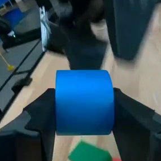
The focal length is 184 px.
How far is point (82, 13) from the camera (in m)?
0.176
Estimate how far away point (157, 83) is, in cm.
28.8
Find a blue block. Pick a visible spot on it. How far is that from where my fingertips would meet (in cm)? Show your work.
Where the fingertips would meet: at (86, 95), depth ≈ 10.9 cm
Blue block: at (84, 100), depth ≈ 9.4 cm
Forward = object depth - fingertip depth = 9.4 - 10.9 = -1.5 cm
Right of the fingertips ≈ -0.2 cm
Down from the fingertips ≈ 0.0 cm
Total distance = √(forward² + right² + down²) = √((-1.5)² + (-0.2)² + 0.0²) = 1.5 cm
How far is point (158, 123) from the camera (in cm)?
6.5
